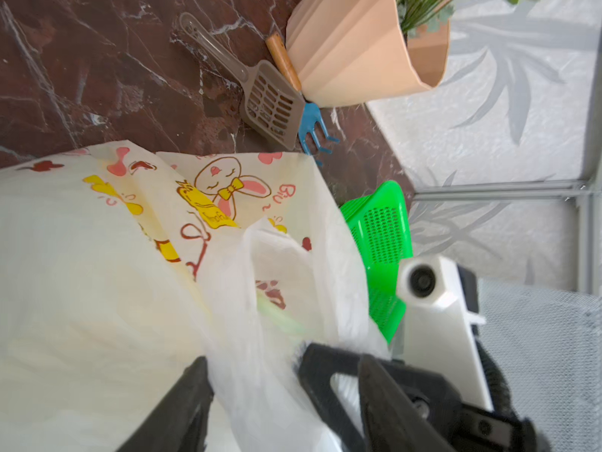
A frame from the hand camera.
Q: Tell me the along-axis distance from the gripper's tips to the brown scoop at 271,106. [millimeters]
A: roughly 362 mm
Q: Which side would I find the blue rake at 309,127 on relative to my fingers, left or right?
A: right
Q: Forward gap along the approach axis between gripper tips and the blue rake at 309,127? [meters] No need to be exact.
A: roughly 0.40 m
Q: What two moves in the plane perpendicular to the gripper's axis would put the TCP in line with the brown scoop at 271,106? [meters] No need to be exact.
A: left 0.02 m and up 0.06 m
